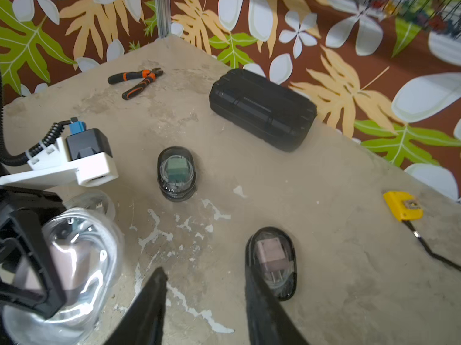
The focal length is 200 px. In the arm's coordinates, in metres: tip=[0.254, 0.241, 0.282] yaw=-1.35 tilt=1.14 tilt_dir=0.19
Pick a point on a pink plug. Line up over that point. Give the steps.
Pink plug: pixel (271, 261)
Spot straight below the gripper: (191, 319)
Gap right in the picture ≈ 0.124 m
Gap up in the picture ≈ 0.070 m
Picture right, in the arm's axes = (cos(yaw), sin(yaw)) = (cos(-1.35), sin(-1.35)) = (0.219, -0.976)
Picture up, in the arm's axes = (-sin(yaw), cos(yaw)) = (0.976, 0.219)
Move = gap right · picture right + gap up · picture up = 0.124 · (0.219, -0.976) + 0.070 · (0.976, 0.219) = (0.095, -0.106) m
Target = tip + move = (0.254, 0.241) + (0.095, -0.106) = (0.349, 0.135) m
Distance to move = √(0.095² + (-0.106)²) = 0.142 m
Lined up to begin with (within 0.02 m)? 0.142 ≥ 0.02, so no
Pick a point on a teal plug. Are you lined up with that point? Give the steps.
Teal plug: pixel (175, 172)
Spot straight below the gripper: (191, 319)
Gap right in the picture ≈ -0.041 m
Gap up in the picture ≈ 0.214 m
Picture right, in the arm's axes = (cos(yaw), sin(yaw)) = (cos(-1.35), sin(-1.35)) = (0.219, -0.976)
Picture up, in the arm's axes = (-sin(yaw), cos(yaw)) = (0.976, 0.219)
Move = gap right · picture right + gap up · picture up = -0.041 · (0.219, -0.976) + 0.214 · (0.976, 0.219) = (0.200, 0.087) m
Target = tip + move = (0.254, 0.241) + (0.200, 0.087) = (0.454, 0.328) m
Distance to move = √(0.200² + 0.087²) = 0.218 m
Lined up (within 0.02 m)? 0.218 ≥ 0.02, so no
